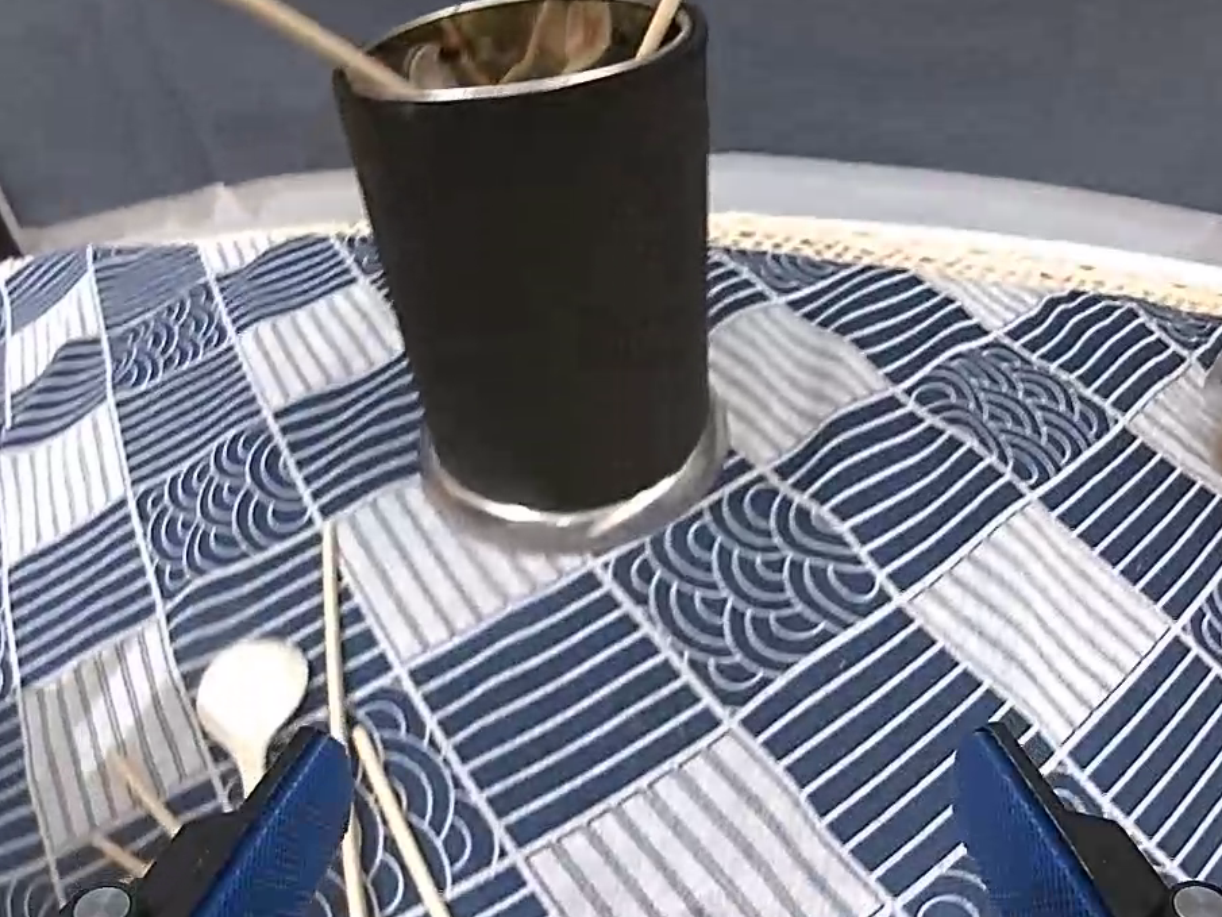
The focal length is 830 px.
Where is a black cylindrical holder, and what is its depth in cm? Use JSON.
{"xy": [542, 220], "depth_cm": 20.0}
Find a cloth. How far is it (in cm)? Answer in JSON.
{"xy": [669, 762], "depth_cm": 23.7}
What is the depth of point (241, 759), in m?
0.231
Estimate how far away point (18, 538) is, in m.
0.305
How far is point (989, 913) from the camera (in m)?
0.199
